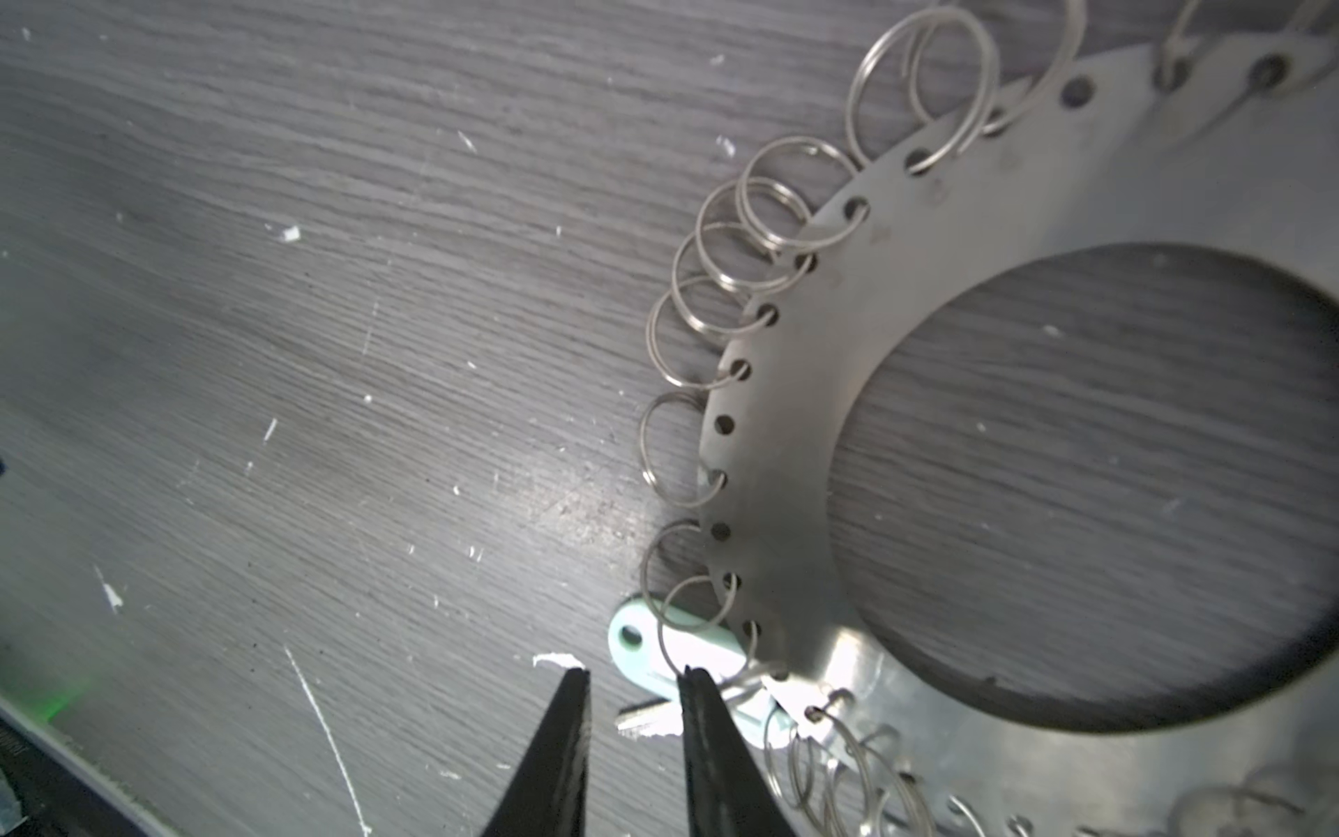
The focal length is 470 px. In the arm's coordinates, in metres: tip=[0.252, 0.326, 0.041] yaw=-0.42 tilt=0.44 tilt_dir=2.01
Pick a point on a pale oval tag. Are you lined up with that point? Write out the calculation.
Pale oval tag: pixel (653, 646)
Where the gripper would land: (668, 621)
Gap right in the picture: about -0.003 m
Gap up in the picture: about -0.007 m
Picture right, in the arm's axes = (cos(yaw), sin(yaw)) = (cos(-0.42), sin(-0.42)) = (0.913, -0.408)
Picture up, in the arm's axes = (-sin(yaw), cos(yaw)) = (0.408, 0.913)
Move = gap right * picture right + gap up * picture up = -0.003 * (0.913, -0.408) + (-0.007) * (0.408, 0.913) = (-0.006, -0.005) m
Goal = tip + move = (0.252, 0.326) + (-0.006, -0.005) = (0.246, 0.321) m
Length of the move = sqrt((-0.006)^2 + (-0.005)^2) = 0.008 m
Lined up (within 0.02 m)? 0.008 < 0.02, so yes
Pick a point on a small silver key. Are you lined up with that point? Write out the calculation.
Small silver key: pixel (642, 719)
Where the gripper would land: (668, 621)
Gap right in the picture: about -0.008 m
Gap up in the picture: about -0.030 m
Picture right, in the arm's axes = (cos(yaw), sin(yaw)) = (cos(-0.42), sin(-0.42)) = (0.913, -0.408)
Picture up, in the arm's axes = (-sin(yaw), cos(yaw)) = (0.408, 0.913)
Move = gap right * picture right + gap up * picture up = -0.008 * (0.913, -0.408) + (-0.030) * (0.408, 0.913) = (-0.020, -0.024) m
Goal = tip + move = (0.252, 0.326) + (-0.020, -0.024) = (0.232, 0.302) m
Length of the move = sqrt((-0.020)^2 + (-0.024)^2) = 0.031 m
Lined up (within 0.02 m)? 0.031 >= 0.02, so no
